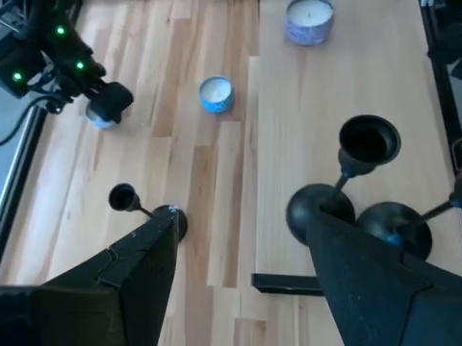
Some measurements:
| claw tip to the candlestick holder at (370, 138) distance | 11.2 cm |
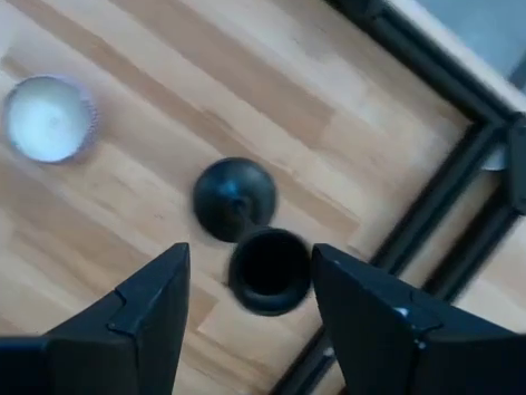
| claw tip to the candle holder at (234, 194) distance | 17.5 cm |
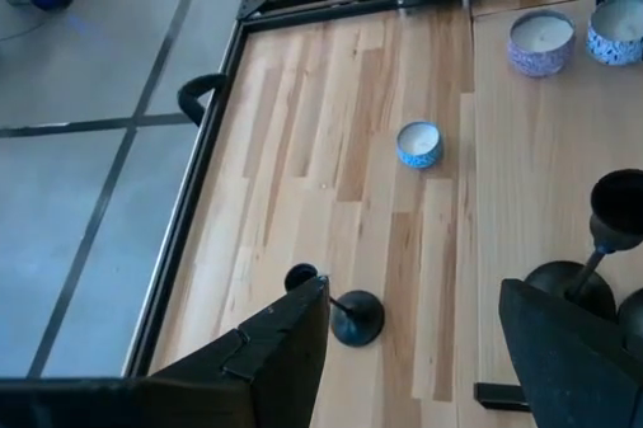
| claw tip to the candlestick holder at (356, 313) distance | 39.6 cm |
